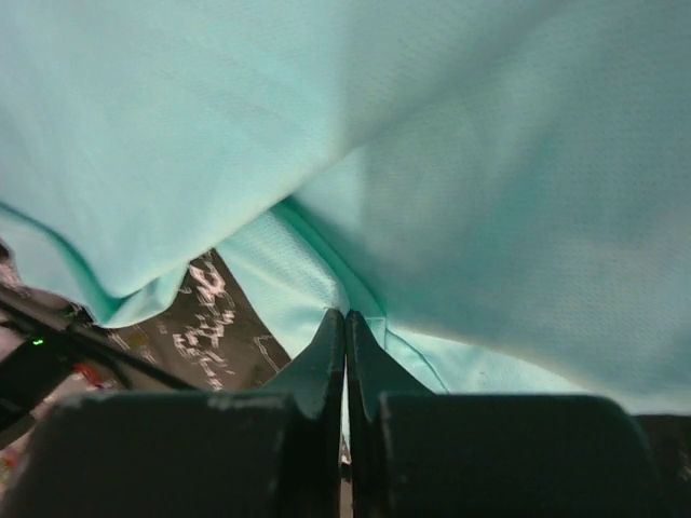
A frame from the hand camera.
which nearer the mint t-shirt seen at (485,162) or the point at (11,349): mint t-shirt seen at (485,162)
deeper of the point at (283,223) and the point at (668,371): point at (283,223)
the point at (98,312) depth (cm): 25.6
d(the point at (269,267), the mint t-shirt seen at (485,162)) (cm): 8.9
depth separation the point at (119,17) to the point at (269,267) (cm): 3.4
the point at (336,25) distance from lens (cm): 9.7
